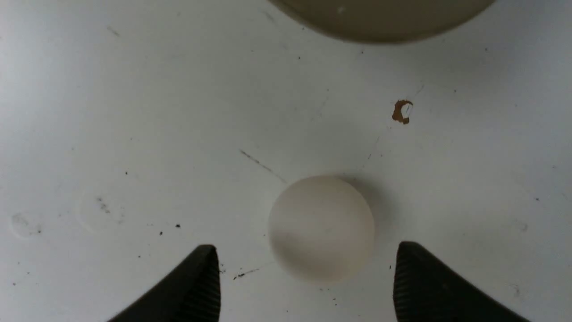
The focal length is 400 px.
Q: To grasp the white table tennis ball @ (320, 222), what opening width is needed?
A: About 0.046 m
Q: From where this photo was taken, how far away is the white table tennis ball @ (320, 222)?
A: About 0.175 m
